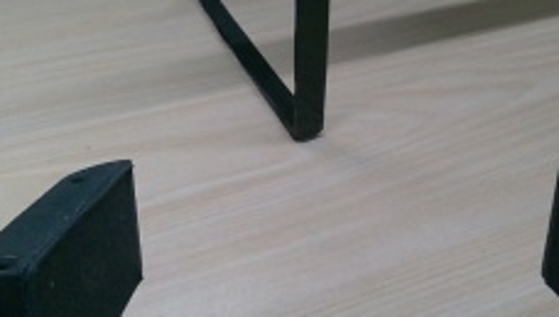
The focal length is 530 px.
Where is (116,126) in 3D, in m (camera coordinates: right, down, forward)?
(-0.090, -0.017, 0.297)

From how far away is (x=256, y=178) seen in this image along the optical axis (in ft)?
0.83

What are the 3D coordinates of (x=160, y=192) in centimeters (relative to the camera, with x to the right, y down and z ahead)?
(-5.5, 1.6, 25.0)

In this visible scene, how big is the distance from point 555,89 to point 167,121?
0.22 metres

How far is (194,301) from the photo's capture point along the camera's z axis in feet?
0.65

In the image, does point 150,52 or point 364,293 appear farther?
point 150,52

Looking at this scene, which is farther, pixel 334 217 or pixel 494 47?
pixel 494 47

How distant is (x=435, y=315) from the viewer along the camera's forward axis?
0.601 feet

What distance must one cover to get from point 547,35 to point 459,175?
16.8cm

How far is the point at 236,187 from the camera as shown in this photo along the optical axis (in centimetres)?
24.7

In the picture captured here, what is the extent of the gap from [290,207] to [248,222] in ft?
0.06

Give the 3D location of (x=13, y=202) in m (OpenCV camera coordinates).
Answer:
(-0.123, 0.020, 0.249)

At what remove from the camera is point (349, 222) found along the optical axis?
22.1 centimetres

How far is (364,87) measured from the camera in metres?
0.31

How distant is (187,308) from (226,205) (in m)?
0.06

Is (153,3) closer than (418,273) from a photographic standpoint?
No

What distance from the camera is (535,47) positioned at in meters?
0.33

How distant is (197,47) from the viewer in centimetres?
37.9

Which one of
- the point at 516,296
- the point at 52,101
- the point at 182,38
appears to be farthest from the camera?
the point at 182,38

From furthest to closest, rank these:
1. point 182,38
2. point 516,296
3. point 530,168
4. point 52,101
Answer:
point 182,38 > point 52,101 > point 530,168 > point 516,296

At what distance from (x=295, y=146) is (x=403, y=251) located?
0.285 feet

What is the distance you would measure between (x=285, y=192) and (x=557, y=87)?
0.17 m

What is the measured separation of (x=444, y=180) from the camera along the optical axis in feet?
0.78
